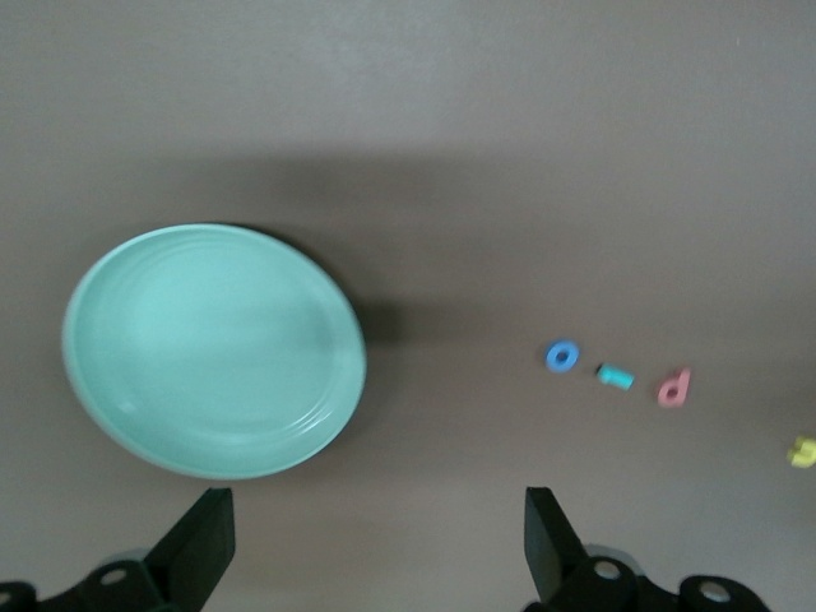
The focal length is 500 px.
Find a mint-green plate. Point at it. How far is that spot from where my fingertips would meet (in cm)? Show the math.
Where the fingertips would meet: pixel (380, 498), depth ≈ 16.4 cm
Mint-green plate: pixel (213, 349), depth ≈ 36.2 cm
Ahead = object depth - fingertip depth = 36.2 - 16.4 = 19.8 cm
Right of the fingertips ≈ -13.5 cm
Down from the fingertips ≈ -3.4 cm
Straight-line distance = sqrt(ahead^2 + right^2 + down^2) = sqrt(19.8^2 + (-13.5)^2 + (-3.4)^2) = 24.2 cm
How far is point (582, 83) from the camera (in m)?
0.32
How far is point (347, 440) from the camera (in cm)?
40.8
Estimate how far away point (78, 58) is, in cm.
28.8
